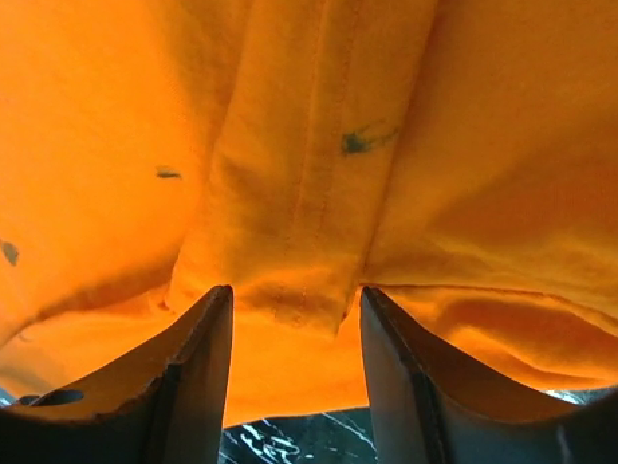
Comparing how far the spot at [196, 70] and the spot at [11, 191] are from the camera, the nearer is the spot at [196, 70].
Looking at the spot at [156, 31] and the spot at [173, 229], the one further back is the spot at [173, 229].
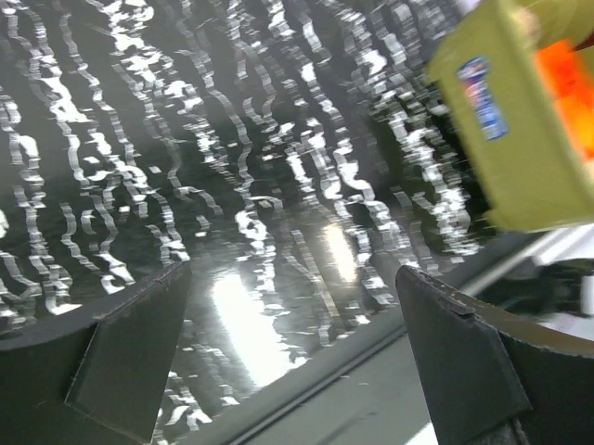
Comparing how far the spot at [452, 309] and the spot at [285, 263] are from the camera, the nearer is the spot at [452, 309].
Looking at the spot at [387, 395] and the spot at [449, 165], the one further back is the spot at [449, 165].
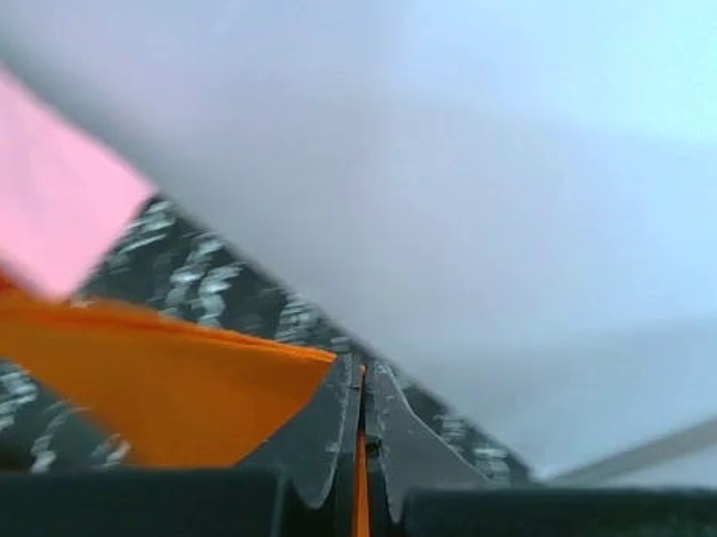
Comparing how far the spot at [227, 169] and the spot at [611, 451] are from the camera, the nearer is the spot at [227, 169].
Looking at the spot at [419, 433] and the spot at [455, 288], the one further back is the spot at [455, 288].
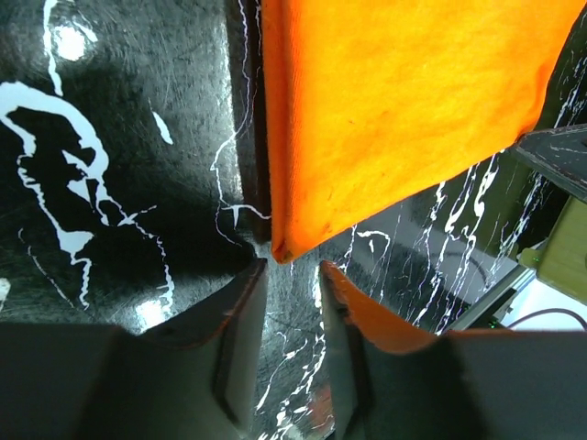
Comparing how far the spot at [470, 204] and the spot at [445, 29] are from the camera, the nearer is the spot at [445, 29].
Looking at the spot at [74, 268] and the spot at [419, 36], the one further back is the spot at [419, 36].
